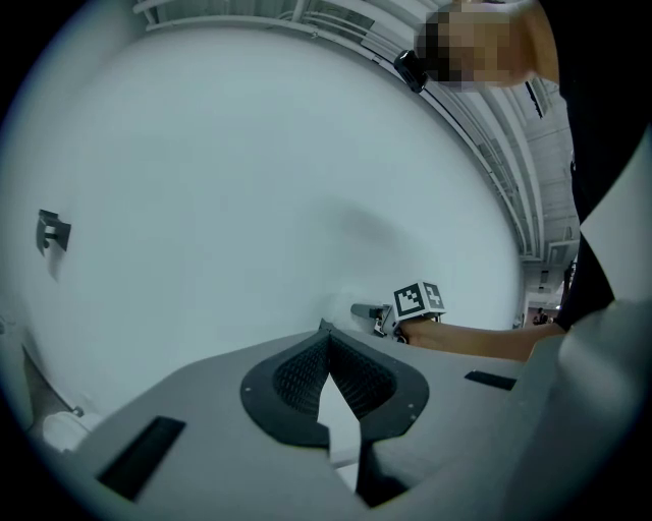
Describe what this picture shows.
A fisheye view past a gripper with dark, textured fingers shows a plain white wall with a small dark fixture on it, and a person in dark clothing at the right whose outstretched arm is by a cube with black-and-white square markers.
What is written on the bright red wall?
The wall is plain white rather than red, and no writing can be seen on it.
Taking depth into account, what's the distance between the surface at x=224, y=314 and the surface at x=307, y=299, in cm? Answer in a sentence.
The surface at x=307, y=299 lies at a distance from the surface at x=224, y=314 of about 21.2 cm.
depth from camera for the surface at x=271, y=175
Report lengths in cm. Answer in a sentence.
The camera's distance to the surface at x=271, y=175 comes out to 35.9 cm.
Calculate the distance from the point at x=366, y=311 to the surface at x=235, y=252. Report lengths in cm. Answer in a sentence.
A straight line from the point at x=366, y=311 to the surface at x=235, y=252 would be 34.0 cm long.
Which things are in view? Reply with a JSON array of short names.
["gripper with dark textured fingers", "white wall", "small dark wall fixture", "cube with black-and-white markers", "person in dark clothing", "white ceiling beams and pipes"]
